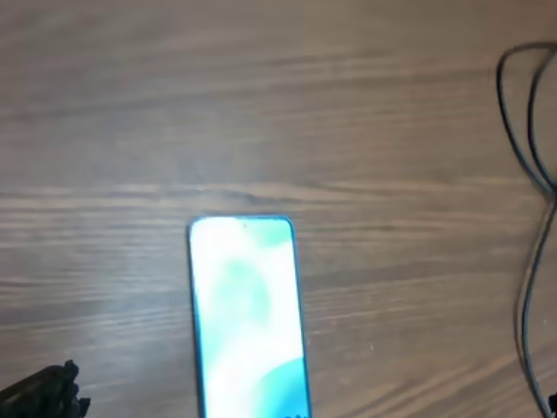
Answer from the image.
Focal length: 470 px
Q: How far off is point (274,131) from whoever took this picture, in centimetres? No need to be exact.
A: Point (274,131) sits about 37 cm away.
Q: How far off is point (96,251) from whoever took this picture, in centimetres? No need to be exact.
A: Point (96,251) sits about 31 cm away.
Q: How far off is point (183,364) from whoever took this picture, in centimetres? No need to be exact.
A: Point (183,364) sits about 31 cm away.
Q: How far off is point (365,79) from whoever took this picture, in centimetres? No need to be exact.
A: Point (365,79) sits about 41 cm away.
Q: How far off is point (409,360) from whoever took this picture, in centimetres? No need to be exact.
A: Point (409,360) sits about 37 cm away.
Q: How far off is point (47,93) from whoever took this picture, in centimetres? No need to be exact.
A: Point (47,93) sits about 32 cm away.
